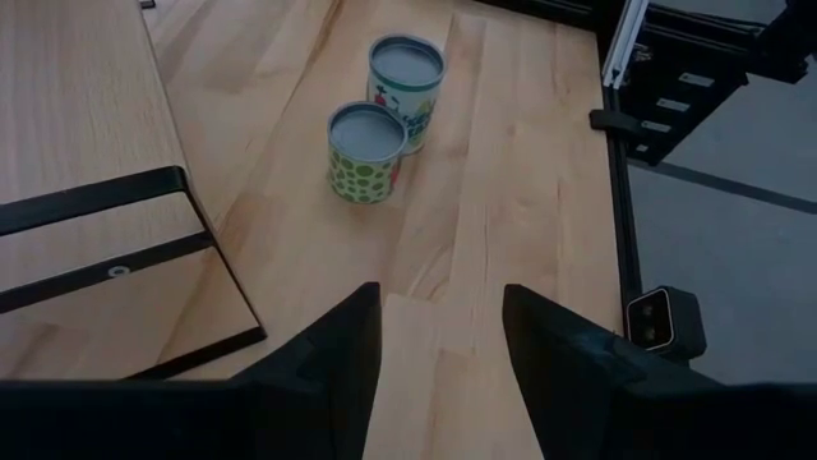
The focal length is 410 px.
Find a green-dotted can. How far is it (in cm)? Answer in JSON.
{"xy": [367, 132], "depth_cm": 33.2}
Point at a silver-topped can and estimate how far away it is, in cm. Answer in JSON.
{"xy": [406, 61], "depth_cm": 34.1}
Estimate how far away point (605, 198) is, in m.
0.41
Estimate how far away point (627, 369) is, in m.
0.06
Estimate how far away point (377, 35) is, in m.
0.48
